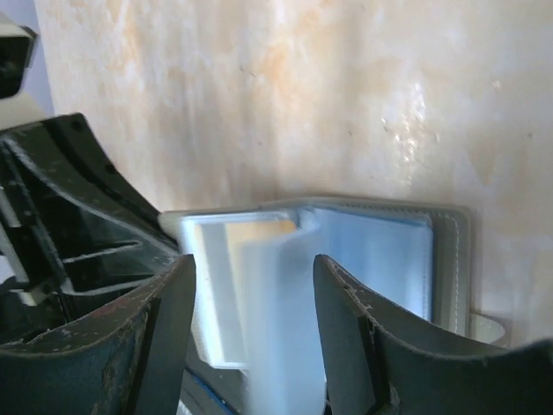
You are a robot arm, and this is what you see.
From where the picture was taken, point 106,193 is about 8.2 inches away.
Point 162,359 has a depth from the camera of 3.7 inches.
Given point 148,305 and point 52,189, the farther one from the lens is point 52,189.
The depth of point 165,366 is 3.8 inches.
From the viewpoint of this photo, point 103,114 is 16.7 inches away.
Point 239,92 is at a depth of 9.0 inches.
